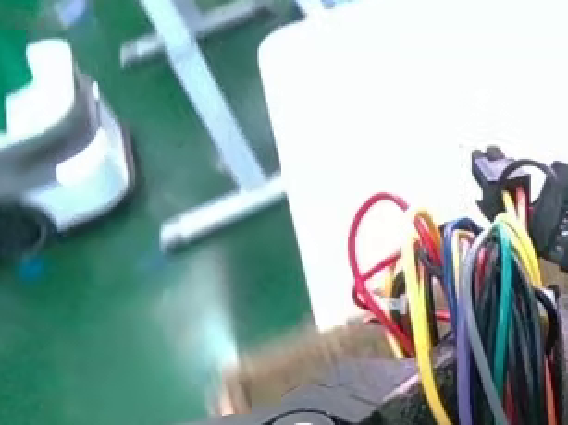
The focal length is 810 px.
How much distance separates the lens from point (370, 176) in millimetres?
811

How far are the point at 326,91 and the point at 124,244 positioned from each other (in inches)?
43.17

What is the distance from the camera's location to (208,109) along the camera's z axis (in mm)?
1605

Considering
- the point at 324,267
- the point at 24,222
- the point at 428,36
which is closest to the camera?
the point at 324,267

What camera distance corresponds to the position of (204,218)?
1848 mm

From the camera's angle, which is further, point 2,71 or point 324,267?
point 2,71

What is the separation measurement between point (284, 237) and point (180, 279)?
23.5cm

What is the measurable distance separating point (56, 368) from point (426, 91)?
3.765 feet

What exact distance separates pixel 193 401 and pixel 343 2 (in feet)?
2.679

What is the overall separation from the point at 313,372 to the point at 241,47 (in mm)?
2258

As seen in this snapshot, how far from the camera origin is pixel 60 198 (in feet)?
6.496

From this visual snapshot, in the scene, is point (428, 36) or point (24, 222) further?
point (24, 222)

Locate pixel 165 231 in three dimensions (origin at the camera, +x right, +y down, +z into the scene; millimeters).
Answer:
(-244, 48, 1872)

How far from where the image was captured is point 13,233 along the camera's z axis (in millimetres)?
1967

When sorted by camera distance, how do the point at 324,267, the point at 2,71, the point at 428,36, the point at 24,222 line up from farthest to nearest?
the point at 24,222 → the point at 2,71 → the point at 428,36 → the point at 324,267

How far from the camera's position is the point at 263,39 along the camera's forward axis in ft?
8.193

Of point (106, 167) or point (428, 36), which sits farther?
point (106, 167)

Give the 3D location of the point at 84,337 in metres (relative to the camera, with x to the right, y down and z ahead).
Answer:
(-0.397, 0.263, 1.782)

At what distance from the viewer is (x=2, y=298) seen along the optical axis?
1.993 m

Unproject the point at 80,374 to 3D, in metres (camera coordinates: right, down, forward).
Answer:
(-0.391, 0.326, 1.708)

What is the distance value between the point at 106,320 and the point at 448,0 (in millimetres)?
1084

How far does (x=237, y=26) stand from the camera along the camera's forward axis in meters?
2.623

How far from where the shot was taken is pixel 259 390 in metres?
0.327
